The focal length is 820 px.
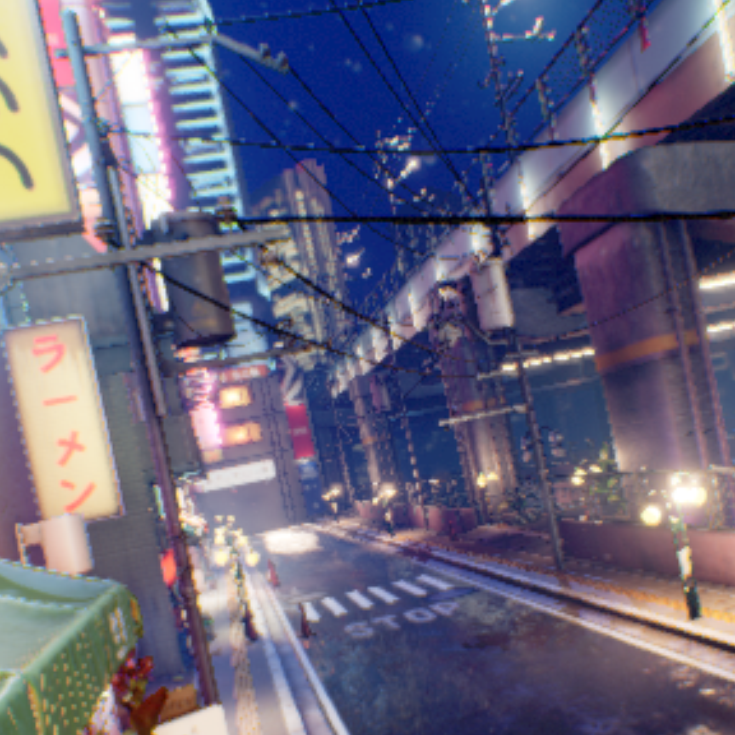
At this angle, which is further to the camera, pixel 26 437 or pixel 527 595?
pixel 527 595

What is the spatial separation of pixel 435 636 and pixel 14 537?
12.4 metres

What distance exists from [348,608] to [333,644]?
410cm

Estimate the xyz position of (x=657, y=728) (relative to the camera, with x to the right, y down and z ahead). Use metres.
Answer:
(3.48, 4.36, 9.29)

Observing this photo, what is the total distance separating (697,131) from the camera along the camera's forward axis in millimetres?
19703

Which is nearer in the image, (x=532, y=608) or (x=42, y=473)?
(x=42, y=473)

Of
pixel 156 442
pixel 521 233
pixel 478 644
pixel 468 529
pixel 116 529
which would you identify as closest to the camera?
pixel 156 442

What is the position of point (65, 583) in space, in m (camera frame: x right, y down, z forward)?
(-1.74, 1.26, 4.59)

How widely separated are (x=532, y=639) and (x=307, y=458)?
173 ft

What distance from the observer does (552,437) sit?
1024 inches

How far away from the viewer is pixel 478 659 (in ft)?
45.5

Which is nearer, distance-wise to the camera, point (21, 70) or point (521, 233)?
point (21, 70)

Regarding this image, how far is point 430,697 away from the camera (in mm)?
12223

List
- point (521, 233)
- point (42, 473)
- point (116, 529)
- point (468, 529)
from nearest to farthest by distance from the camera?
point (42, 473) < point (116, 529) < point (521, 233) < point (468, 529)

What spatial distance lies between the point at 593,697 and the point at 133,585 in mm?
10192

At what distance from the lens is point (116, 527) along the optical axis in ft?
56.0

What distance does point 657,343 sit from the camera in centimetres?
1909

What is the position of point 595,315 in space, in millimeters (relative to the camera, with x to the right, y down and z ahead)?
(5897, -1203, 21423)

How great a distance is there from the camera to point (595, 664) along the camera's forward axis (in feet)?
40.2

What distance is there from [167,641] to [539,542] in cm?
1203

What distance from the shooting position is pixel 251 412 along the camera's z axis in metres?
64.4

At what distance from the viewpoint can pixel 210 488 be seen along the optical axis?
6268 cm

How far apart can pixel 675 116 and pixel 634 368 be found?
5641mm
